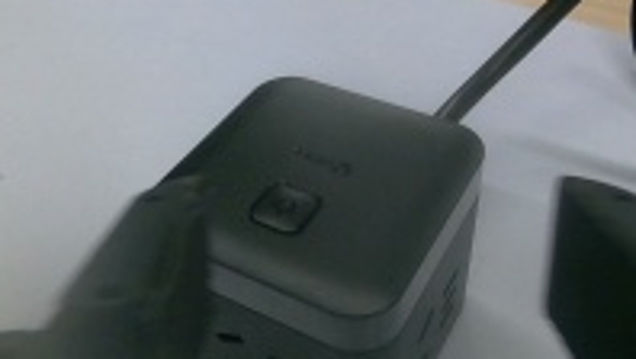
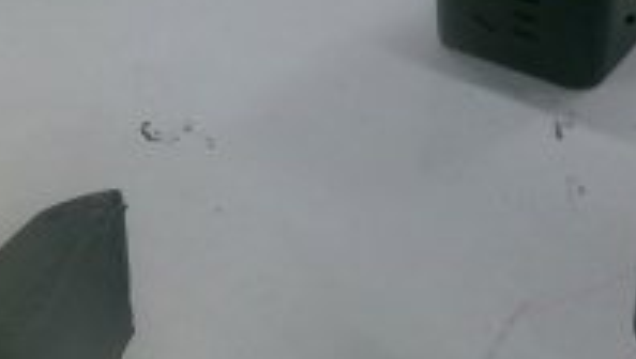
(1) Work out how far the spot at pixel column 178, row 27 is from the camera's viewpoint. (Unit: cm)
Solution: 27.7 centimeters
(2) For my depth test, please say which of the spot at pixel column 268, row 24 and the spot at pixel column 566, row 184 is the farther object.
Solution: The spot at pixel column 268, row 24
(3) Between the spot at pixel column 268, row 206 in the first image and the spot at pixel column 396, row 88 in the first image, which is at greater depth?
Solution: The spot at pixel column 396, row 88 in the first image
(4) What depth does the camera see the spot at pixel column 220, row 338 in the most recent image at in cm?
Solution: 17.1 centimeters
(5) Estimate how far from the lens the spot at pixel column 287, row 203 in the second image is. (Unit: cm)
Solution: 19.9 centimeters
